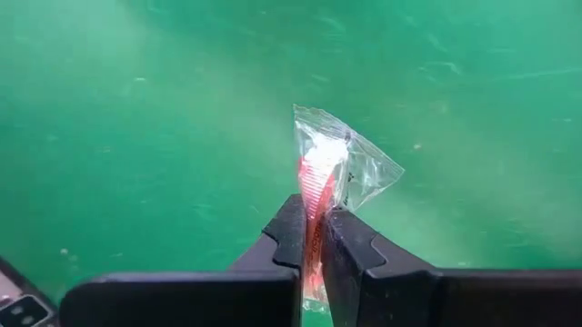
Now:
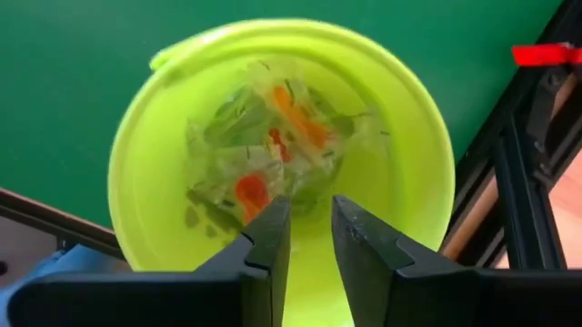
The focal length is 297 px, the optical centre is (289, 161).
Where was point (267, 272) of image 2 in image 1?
on the gripper
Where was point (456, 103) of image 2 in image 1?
out of view
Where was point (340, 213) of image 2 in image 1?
on the gripper
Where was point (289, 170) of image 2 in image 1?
out of view
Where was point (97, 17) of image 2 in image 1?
[175, 270]
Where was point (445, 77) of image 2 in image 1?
out of view
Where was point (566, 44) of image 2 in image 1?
out of view
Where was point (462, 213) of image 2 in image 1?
out of view
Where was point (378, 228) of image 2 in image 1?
on the gripper
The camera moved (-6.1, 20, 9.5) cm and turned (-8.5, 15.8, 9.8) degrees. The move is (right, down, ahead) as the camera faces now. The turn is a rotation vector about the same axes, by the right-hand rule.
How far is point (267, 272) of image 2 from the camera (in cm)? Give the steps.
Same point in image 1: it moves with the camera, so can't triangulate
Estimated depth ≈ 6.0 cm
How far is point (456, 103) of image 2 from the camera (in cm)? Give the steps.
Same point in image 1: out of view, so can't triangulate
Estimated depth ≈ 23.7 cm
